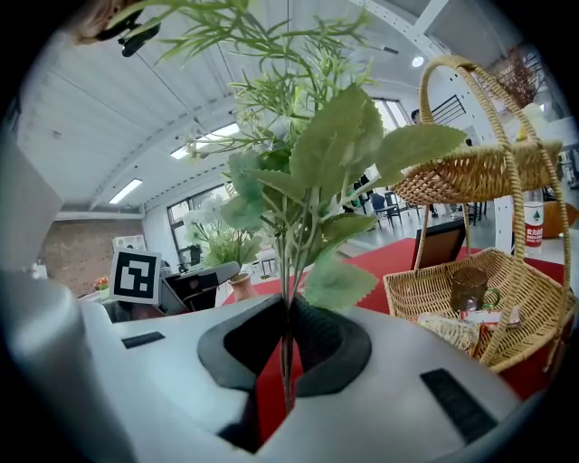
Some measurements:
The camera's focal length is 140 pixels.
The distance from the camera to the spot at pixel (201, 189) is 10.8 ft.
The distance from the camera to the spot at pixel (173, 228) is 11.3 ft.
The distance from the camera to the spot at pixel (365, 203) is 9.8 ft.
